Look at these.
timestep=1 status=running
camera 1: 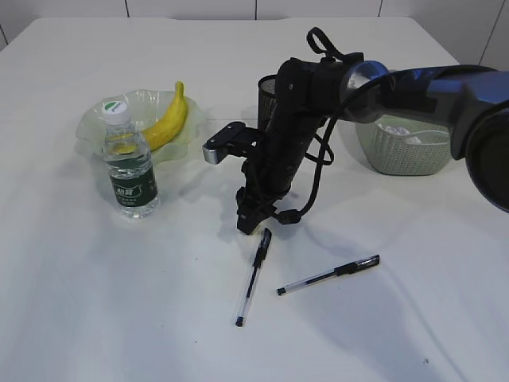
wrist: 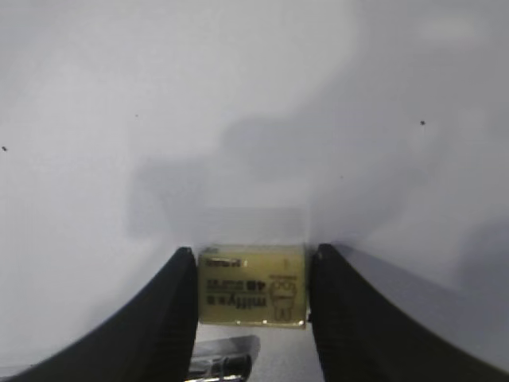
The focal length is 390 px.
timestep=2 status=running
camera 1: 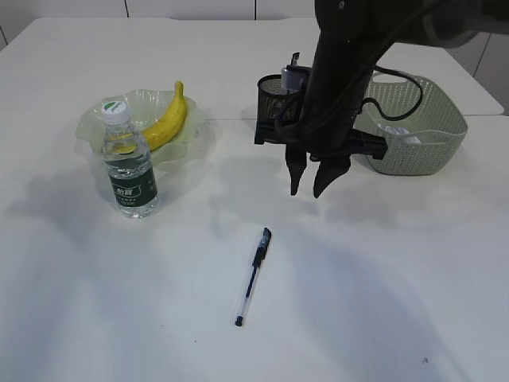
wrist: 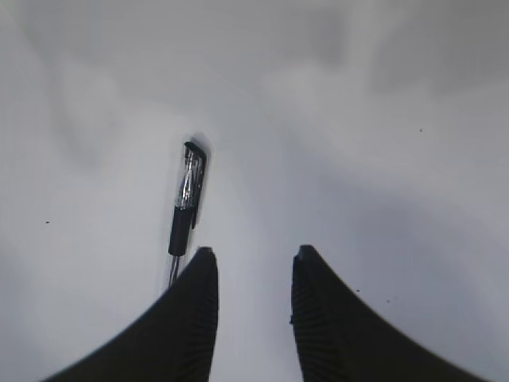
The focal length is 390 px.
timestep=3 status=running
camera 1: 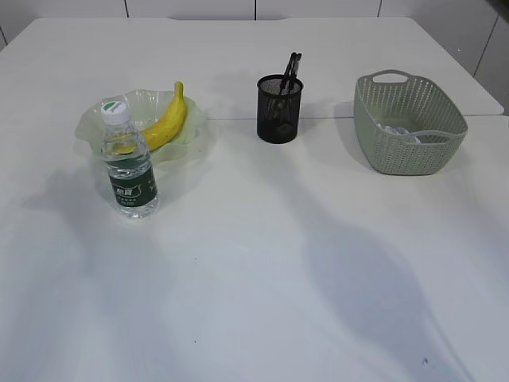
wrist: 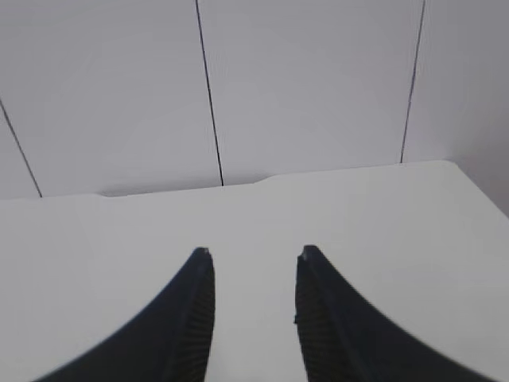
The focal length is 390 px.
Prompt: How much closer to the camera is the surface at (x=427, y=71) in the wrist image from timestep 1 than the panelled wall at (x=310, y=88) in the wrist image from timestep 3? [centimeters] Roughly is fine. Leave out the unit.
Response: 62

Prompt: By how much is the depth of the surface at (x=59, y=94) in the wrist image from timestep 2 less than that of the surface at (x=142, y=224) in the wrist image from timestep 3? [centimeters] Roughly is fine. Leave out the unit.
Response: 54

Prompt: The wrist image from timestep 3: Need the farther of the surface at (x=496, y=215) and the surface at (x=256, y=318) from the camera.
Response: surface at (x=496, y=215)

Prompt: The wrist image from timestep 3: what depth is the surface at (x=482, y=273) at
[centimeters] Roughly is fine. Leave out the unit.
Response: 58

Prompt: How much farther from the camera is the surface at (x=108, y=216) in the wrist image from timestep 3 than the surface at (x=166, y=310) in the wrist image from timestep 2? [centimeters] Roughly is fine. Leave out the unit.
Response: 71

